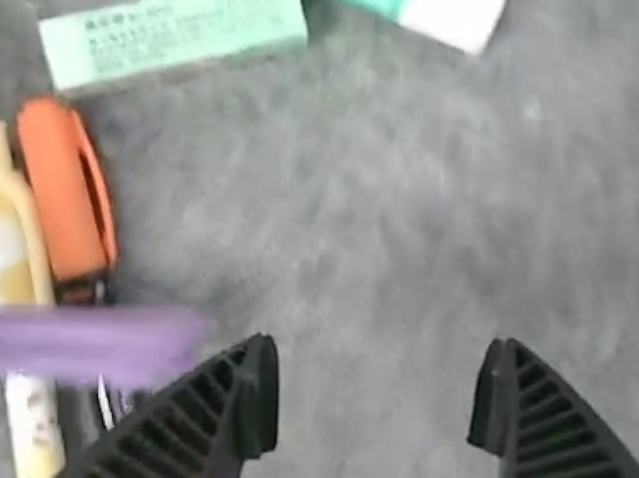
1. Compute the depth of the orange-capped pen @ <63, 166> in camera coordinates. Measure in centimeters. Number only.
18.0
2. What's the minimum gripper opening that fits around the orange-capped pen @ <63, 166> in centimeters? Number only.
1.6
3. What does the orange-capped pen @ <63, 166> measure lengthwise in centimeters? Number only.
5.0
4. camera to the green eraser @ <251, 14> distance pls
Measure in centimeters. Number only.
17.7
